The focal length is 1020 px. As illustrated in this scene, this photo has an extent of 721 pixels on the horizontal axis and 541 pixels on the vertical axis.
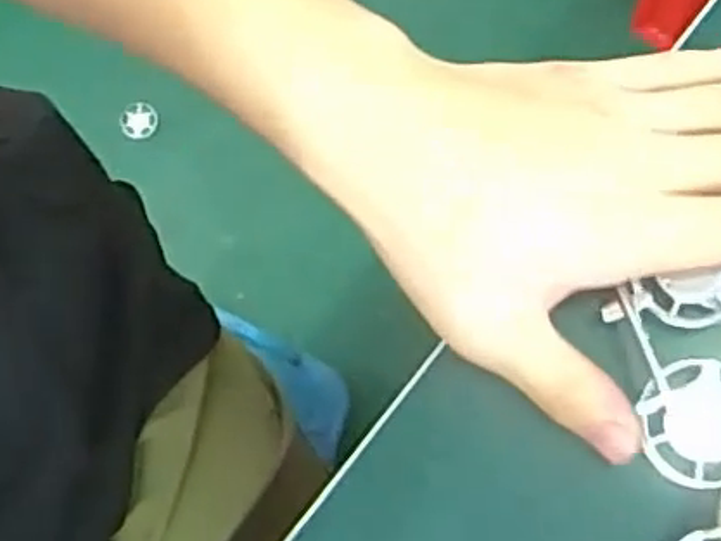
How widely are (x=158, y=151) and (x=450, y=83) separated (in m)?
0.910

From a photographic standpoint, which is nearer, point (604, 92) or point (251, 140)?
point (604, 92)

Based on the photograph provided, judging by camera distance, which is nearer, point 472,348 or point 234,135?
point 472,348

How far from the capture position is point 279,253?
1.163 metres

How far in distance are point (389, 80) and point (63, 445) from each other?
0.614 feet

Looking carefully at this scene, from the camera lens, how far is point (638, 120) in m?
0.319

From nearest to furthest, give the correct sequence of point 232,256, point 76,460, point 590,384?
1. point 590,384
2. point 76,460
3. point 232,256

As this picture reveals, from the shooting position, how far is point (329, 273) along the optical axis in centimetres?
115.3

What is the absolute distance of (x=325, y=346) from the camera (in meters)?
1.128

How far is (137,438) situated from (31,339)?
7.5 cm

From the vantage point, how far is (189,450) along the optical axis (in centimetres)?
45.5

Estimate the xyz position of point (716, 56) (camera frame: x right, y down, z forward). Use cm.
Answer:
(11.9, -7.2, 33.6)

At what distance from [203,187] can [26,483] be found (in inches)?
32.15

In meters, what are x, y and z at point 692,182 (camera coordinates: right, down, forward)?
(0.102, -0.027, 0.310)

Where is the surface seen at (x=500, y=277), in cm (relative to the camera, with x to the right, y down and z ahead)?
(4.3, 0.2, 31.0)

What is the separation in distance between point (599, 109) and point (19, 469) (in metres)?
0.245

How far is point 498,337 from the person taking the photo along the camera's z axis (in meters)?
0.309

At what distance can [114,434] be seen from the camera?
0.430 m

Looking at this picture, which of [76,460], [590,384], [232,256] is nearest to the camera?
[590,384]

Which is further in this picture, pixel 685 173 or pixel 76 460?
pixel 76 460

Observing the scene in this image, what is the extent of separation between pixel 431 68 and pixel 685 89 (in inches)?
3.27

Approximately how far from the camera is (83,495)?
0.412 metres

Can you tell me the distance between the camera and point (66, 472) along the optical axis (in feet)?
1.271
